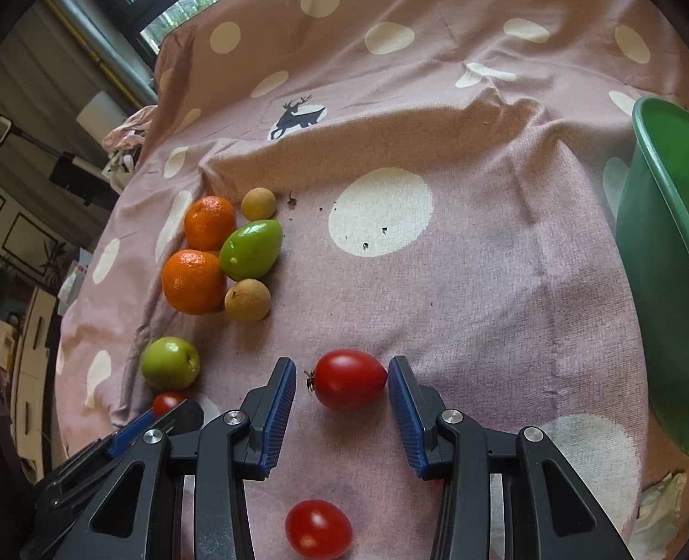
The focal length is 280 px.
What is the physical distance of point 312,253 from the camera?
0.17 m

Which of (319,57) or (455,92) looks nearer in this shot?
(455,92)

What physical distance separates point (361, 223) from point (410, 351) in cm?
8.6

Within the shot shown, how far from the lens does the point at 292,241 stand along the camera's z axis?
0.19m

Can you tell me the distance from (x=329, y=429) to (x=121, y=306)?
0.847 ft

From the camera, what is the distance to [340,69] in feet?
0.95

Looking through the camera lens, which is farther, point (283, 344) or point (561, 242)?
point (283, 344)

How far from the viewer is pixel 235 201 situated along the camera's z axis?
0.745ft

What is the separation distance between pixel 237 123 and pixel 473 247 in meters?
0.34

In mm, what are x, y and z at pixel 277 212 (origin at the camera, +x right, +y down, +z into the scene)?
(-50, -51, 205)

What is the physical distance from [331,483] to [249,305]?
0.10m

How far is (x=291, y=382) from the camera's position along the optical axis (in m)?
0.10

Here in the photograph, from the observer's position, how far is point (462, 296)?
0.414 feet

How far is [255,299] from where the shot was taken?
0.15 meters

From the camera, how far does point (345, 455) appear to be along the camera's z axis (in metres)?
0.11

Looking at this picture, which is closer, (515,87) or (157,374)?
(157,374)

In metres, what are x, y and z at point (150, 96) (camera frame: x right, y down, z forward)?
(-0.751, -0.731, 0.729)
